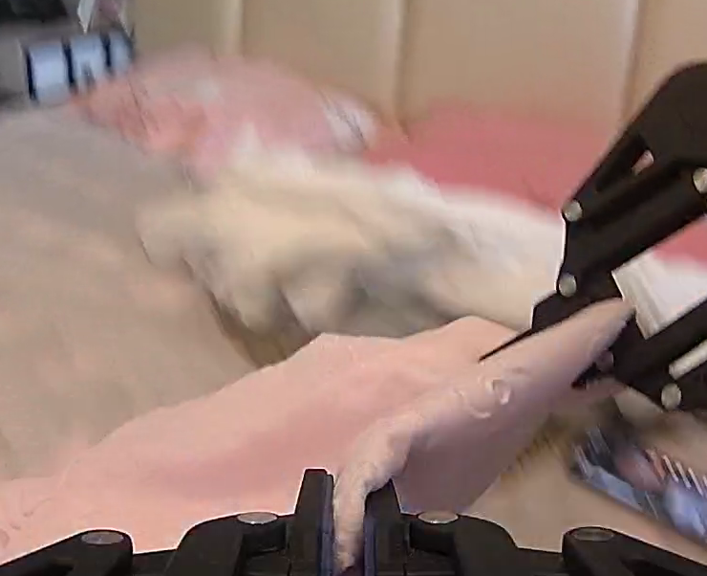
Quick one: how much further out is the point at (x=527, y=148) than the point at (x=576, y=457)? 17.2 inches.
what depth is the point at (x=53, y=138) at 54.9 inches.
How far back from the lens is the point at (x=85, y=211)? 41.4 inches.
